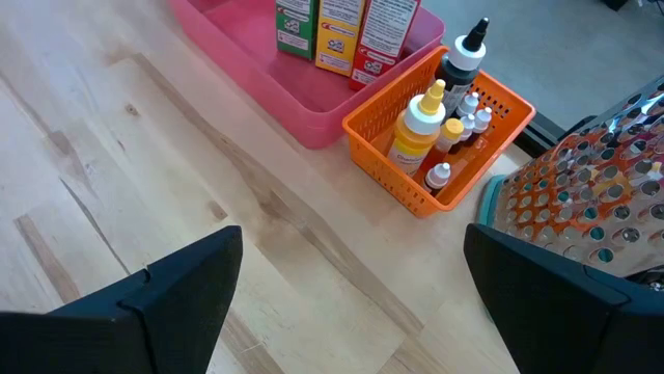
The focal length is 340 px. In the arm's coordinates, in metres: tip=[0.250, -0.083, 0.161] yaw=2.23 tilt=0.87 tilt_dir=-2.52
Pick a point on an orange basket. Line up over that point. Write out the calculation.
Orange basket: pixel (369, 121)
Going straight down, the gripper lands at: (334, 319)
Gap right in the picture ≈ 0.032 m
Gap up in the picture ≈ 0.167 m
Picture right, in the arm's axes = (cos(yaw), sin(yaw)) = (cos(2.23), sin(2.23)) = (-0.612, 0.790)
Picture up, in the arm's axes = (-sin(yaw), cos(yaw)) = (-0.790, -0.612)
Move = gap right * picture right + gap up * picture up = 0.032 * (-0.612, 0.790) + 0.167 * (-0.790, -0.612) = (-0.152, -0.077) m
Target = tip + move = (0.250, -0.083) + (-0.152, -0.077) = (0.098, -0.160) m
Distance to move = sqrt((-0.152)^2 + (-0.077)^2) = 0.170 m
Lined up before the move (within 0.02 m)? 0.170 >= 0.02, so no
